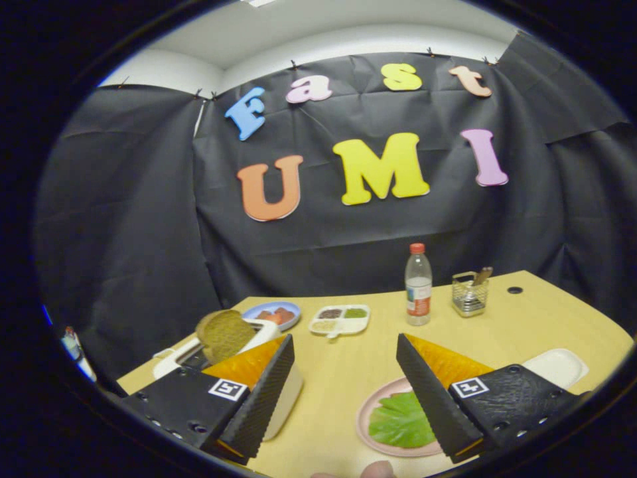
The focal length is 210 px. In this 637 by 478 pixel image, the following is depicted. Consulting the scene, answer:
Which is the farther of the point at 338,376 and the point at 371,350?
the point at 371,350

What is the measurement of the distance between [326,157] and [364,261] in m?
0.529

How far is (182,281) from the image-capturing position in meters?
0.809

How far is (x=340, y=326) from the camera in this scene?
51.5 cm

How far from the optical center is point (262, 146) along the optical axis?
2.991 feet

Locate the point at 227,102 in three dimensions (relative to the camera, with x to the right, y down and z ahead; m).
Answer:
(-0.593, -0.919, 0.919)

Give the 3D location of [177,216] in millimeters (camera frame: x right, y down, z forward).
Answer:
(-672, -123, 835)

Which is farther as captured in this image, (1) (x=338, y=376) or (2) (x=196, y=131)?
(2) (x=196, y=131)

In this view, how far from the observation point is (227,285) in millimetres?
970

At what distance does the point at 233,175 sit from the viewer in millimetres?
957

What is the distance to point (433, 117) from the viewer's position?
2.295 feet

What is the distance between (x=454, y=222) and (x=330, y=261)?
21.69 inches

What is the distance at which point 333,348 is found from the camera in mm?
439

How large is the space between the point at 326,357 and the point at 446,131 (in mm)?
1041

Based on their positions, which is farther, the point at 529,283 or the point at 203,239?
the point at 203,239

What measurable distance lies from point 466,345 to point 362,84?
121.6 centimetres

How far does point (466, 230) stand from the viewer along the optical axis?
726 millimetres
